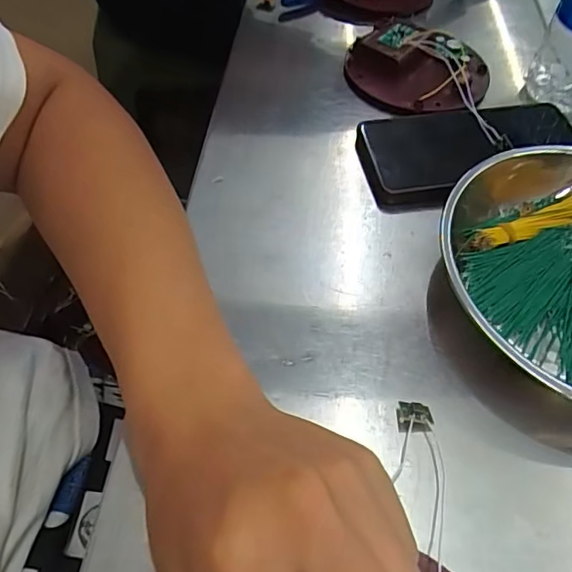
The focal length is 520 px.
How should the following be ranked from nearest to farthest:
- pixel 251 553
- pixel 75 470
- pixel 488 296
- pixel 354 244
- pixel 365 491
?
pixel 251 553
pixel 365 491
pixel 488 296
pixel 354 244
pixel 75 470

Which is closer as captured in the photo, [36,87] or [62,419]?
[36,87]

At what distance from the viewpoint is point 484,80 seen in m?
0.428

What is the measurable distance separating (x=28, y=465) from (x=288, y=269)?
0.214 m

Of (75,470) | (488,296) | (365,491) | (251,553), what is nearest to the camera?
(251,553)

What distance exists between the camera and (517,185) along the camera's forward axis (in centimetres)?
33.1

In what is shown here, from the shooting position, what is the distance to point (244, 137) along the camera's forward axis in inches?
45.44

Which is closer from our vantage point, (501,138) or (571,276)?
(571,276)

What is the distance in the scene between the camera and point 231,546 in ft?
0.503

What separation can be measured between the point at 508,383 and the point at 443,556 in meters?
0.130

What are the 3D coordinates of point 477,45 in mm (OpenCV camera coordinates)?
(178, -223, 465)

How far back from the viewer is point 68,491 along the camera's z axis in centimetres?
35.8

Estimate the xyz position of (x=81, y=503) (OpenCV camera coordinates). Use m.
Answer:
(-0.138, 0.148, 0.364)

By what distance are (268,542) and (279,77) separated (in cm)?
93.5

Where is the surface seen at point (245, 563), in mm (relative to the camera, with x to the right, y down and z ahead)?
(-11, 81, 153)

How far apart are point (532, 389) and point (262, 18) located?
0.731 meters

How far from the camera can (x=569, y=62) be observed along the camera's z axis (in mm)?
408

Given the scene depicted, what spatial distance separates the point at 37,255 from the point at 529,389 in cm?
81.8

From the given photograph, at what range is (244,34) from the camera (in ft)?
2.955

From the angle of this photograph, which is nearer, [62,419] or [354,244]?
[354,244]

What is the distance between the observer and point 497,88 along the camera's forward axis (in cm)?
44.4

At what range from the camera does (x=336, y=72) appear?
2.936ft

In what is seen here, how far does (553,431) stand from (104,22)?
1.100 meters
